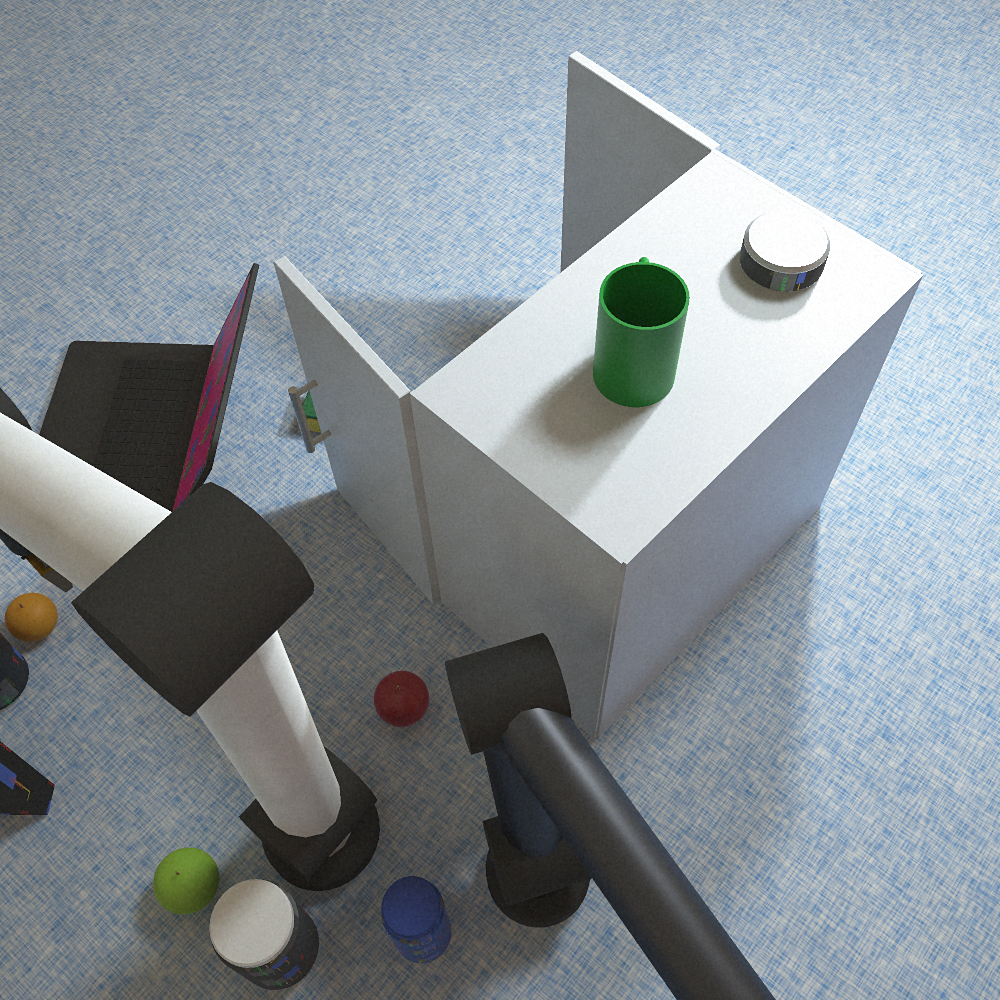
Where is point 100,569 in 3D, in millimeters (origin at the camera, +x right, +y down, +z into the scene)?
(-256, 45, 697)

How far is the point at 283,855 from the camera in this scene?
3.655ft

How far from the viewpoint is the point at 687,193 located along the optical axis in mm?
1163

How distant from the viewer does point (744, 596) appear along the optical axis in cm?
141.0

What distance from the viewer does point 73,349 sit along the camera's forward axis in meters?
1.634

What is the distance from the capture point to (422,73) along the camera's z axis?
1.969 metres

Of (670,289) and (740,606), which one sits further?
(740,606)

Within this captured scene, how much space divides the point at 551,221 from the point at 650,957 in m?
1.194

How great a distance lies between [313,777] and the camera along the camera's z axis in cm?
98.7

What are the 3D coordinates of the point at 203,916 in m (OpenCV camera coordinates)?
(-0.332, 0.466, 1.218)

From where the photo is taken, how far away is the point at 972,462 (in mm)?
1509

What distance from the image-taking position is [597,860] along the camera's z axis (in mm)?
938

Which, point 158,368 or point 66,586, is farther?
point 158,368

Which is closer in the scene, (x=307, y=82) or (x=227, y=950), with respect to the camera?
(x=227, y=950)

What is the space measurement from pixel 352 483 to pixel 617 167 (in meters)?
0.517

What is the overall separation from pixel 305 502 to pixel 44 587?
0.358 meters

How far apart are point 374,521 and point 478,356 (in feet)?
1.409

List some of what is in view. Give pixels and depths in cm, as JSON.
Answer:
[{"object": "mug", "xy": [637, 351], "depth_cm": 94.8}, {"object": "can", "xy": [784, 251], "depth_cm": 106.9}]
